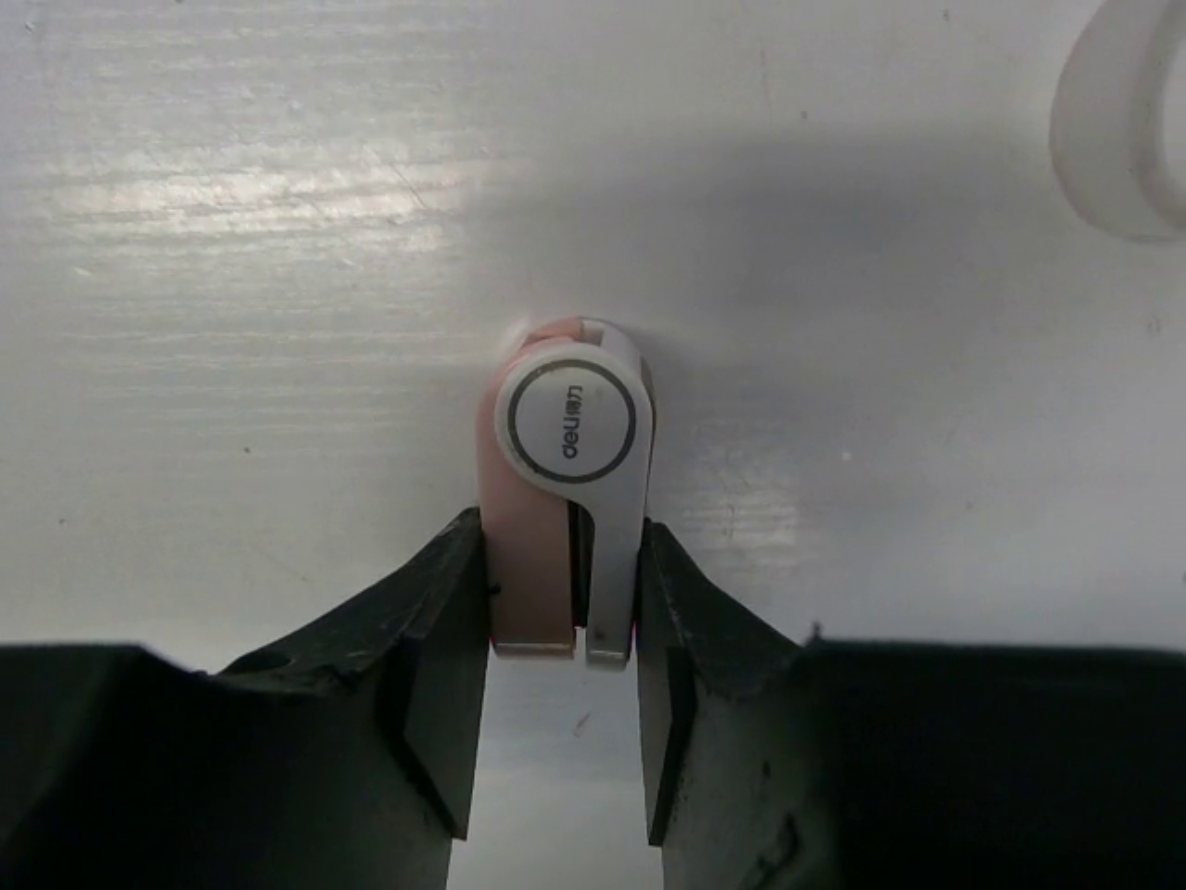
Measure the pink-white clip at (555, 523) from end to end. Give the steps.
Actual span ≈ 6.3 cm
Opposite edges: (542, 655), (576, 319)
Span in the image = sqrt((576 - 542)^2 + (655 - 319)^2) = 338 px
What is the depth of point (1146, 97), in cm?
13.7
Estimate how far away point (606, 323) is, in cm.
14.0
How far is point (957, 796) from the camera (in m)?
0.030
